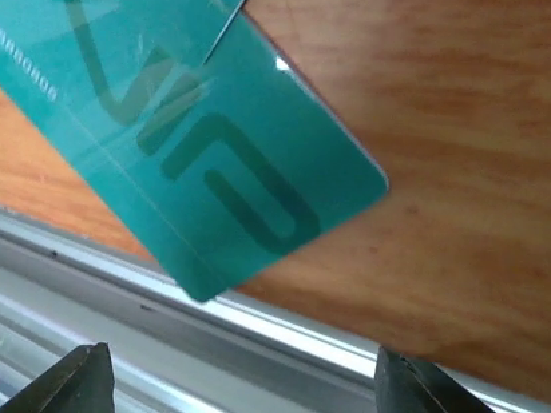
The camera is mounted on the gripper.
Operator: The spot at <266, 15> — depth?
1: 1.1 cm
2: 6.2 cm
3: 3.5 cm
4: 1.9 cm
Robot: 2
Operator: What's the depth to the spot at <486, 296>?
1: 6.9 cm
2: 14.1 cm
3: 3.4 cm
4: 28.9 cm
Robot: 1
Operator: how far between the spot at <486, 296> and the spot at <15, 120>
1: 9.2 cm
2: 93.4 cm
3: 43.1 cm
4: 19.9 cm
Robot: 1
